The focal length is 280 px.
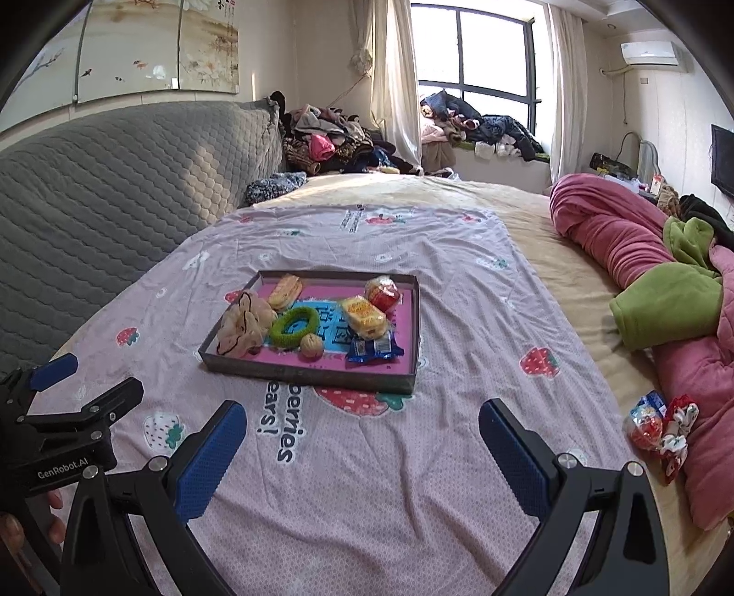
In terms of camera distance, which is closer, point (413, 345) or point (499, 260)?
point (413, 345)

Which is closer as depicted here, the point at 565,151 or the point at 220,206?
the point at 220,206

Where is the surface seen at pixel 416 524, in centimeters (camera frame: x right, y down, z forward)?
(4.5, 17.5, 19.3)

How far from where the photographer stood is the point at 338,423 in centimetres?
29.6

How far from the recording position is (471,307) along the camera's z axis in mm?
451

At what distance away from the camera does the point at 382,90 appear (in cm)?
188.1

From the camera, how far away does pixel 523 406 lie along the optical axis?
0.29m

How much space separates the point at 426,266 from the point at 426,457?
39.5cm

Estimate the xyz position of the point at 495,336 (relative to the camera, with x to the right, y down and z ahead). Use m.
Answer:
(0.197, 0.024, 0.393)

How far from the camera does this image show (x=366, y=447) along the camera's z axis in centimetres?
26.9

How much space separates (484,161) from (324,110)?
1591 millimetres

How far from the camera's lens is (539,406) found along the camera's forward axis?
0.28 metres

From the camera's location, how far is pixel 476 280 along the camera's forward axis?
1.659 ft

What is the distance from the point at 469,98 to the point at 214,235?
3.25 m

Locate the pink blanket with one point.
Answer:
[610, 229]

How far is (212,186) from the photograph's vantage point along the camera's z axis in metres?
0.97

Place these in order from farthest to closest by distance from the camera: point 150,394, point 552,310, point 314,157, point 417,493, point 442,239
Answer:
point 314,157 > point 442,239 > point 552,310 > point 150,394 > point 417,493

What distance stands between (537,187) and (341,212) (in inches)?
100.89
